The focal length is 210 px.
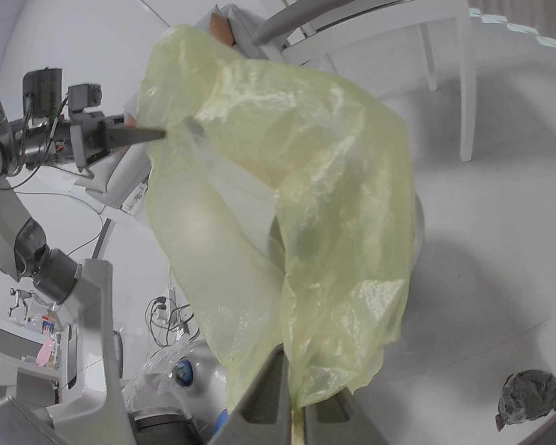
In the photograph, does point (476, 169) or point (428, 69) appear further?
point (428, 69)

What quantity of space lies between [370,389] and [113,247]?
316.5cm

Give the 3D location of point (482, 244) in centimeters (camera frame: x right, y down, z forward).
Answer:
(41.6, 3.8, 30.4)

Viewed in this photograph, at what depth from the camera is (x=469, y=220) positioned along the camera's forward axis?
0.341 meters

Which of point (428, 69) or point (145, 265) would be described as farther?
point (145, 265)

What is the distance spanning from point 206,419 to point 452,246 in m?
0.542

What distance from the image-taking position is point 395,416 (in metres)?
0.252

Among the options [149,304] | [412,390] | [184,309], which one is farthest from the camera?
[149,304]

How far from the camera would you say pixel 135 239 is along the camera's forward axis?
173.5 cm

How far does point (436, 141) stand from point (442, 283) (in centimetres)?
40.2

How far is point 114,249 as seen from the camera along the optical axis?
7.511 feet

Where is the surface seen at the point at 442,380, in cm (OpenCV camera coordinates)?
(29.4, 28.1, 24.1)

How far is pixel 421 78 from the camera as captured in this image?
2.013 feet

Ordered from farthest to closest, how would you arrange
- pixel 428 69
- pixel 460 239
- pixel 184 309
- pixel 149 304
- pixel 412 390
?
pixel 149 304 > pixel 184 309 > pixel 428 69 > pixel 460 239 > pixel 412 390

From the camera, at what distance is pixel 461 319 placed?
0.274m

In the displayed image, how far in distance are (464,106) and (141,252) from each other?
188.8 centimetres

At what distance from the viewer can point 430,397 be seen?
0.236m

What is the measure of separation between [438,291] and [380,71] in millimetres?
978

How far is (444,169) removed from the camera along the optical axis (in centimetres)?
42.6

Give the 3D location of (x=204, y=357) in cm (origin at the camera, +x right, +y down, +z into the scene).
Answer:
(-11.7, 20.6, 27.5)

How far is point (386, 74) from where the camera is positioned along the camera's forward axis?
0.746 metres

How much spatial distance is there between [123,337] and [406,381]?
1548 millimetres

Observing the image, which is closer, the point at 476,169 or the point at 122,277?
the point at 476,169
